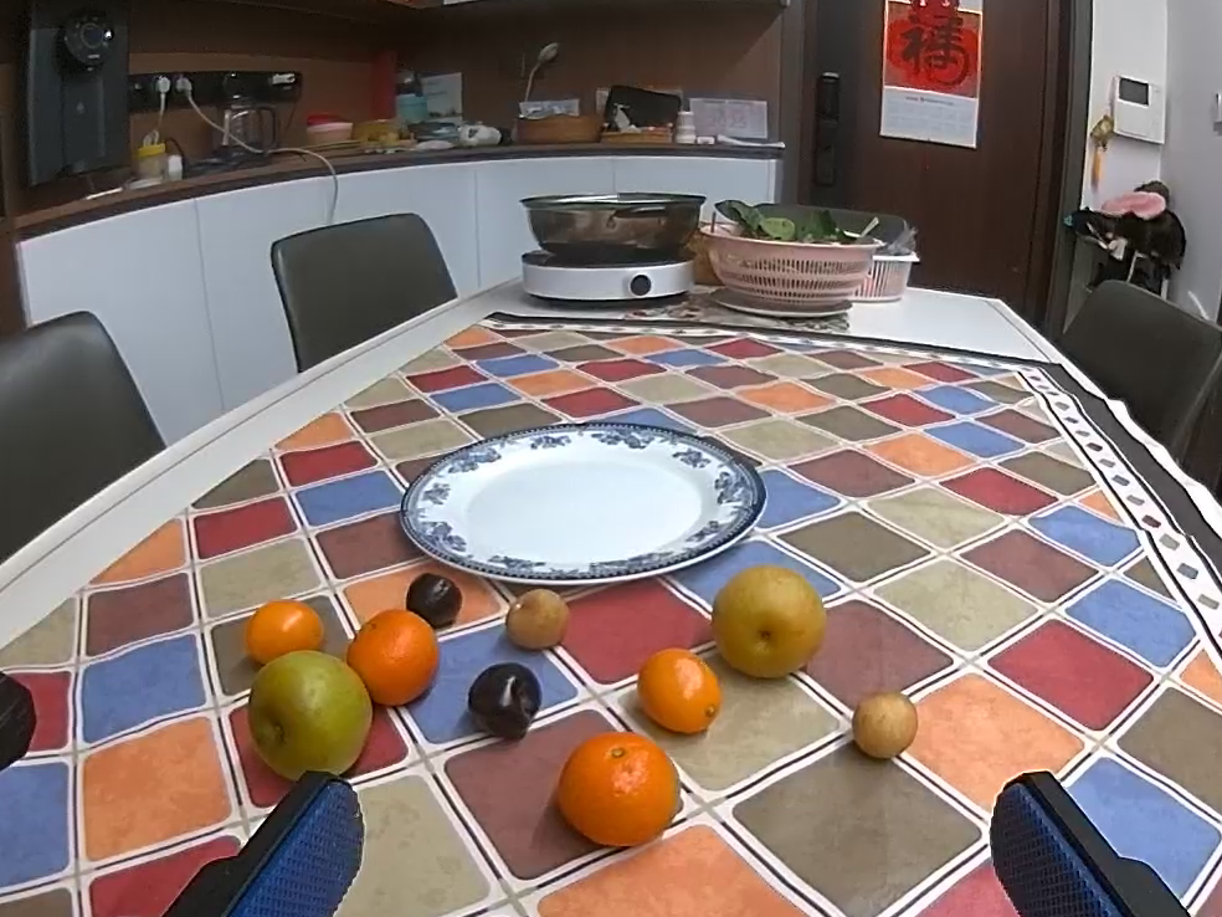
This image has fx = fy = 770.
How much distance separates the camera from the orange @ [620, 783]? Roughly is fine.
231mm.
How much distance separates the camera from the blue-and-white plate? Roughly is fine.
459mm.
How much distance separates the camera from the green apple @ [309, 705]? Roughly is fine.
240mm.
How much distance separates the camera from the steel pot? Roughly is fine.
945mm.
Measure the width of the orange @ [620, 783] from the image. Roughly is fine.
39mm.
Give an estimate of the distance between the blue-and-white plate @ [586, 503] and the orange @ [620, 783]. Roughly is fine.
252mm.
